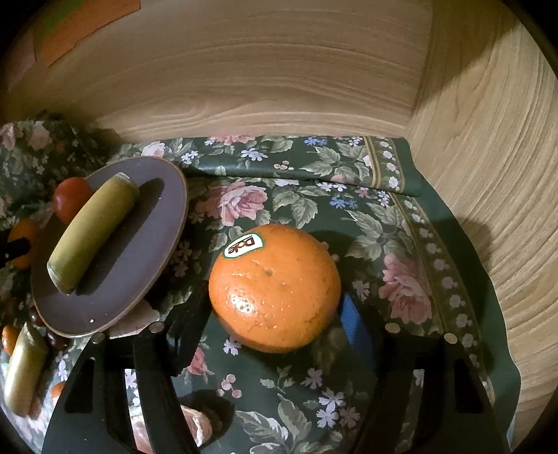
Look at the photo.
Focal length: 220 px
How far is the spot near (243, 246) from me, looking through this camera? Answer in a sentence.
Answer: It's roughly 9.7 cm from the lens.
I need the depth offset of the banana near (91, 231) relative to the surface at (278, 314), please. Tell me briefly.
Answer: Estimated 4.2 cm.
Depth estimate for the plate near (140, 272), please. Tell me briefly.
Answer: Approximately 12.5 cm.
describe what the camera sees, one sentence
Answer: Two dark gripper fingers reach toward a round orange fruit with a sticker on a dark green floral cloth, with more produce on the left and wood behind.
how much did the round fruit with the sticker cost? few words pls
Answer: Can't tell from the photo
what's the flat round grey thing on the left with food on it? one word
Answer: Plate
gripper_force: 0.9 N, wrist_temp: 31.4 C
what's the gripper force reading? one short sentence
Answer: The gripper force reads 0.9 N.
